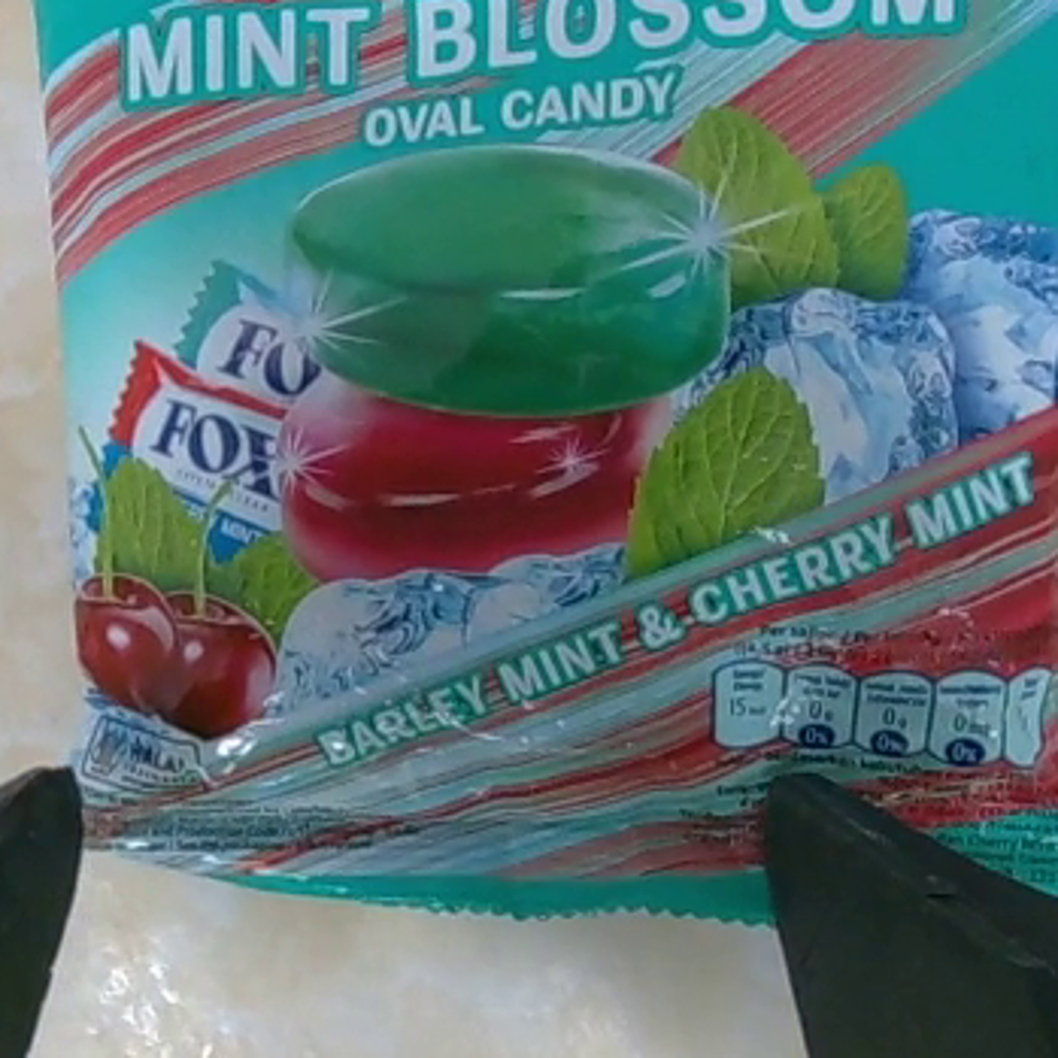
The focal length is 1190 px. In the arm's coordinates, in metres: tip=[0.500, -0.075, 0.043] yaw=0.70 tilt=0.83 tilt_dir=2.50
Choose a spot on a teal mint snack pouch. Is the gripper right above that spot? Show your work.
Teal mint snack pouch: at (559, 386)
Where the gripper would land: (421, 798)
Gap right in the picture ≈ 0.018 m
Gap up in the picture ≈ 0.050 m
Picture right, in the arm's axes = (cos(yaw), sin(yaw)) = (cos(0.70), sin(0.70)) = (0.765, 0.644)
Picture up, in the arm's axes = (-sin(yaw), cos(yaw)) = (-0.644, 0.765)
Move = gap right * picture right + gap up * picture up = 0.018 * (0.765, 0.644) + 0.050 * (-0.644, 0.765) = (-0.018, 0.050) m
Target = tip + move = (0.500, -0.075) + (-0.018, 0.050) = (0.482, -0.025) m
Distance to move = sqrt((-0.018)^2 + 0.050^2) = 0.053 m
Lined up (within 0.02 m)? 0.053 >= 0.02, so no
